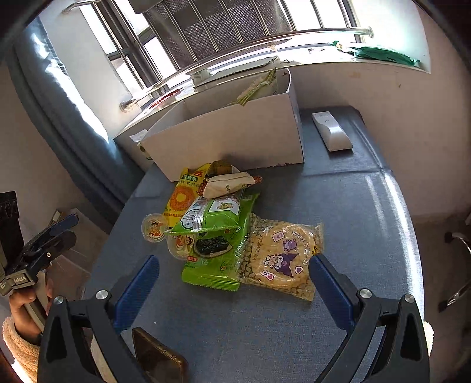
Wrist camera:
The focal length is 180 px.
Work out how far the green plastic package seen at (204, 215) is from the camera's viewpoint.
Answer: ~0.193 meters.
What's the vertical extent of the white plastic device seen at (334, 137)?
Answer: ~0.027 meters.
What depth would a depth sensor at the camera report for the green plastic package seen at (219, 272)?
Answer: ~0.192 meters.
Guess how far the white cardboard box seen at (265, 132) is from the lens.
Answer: ~0.245 meters.
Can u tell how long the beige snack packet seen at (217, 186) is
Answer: ~0.063 meters.
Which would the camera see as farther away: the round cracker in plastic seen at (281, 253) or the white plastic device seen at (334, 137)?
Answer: The white plastic device.
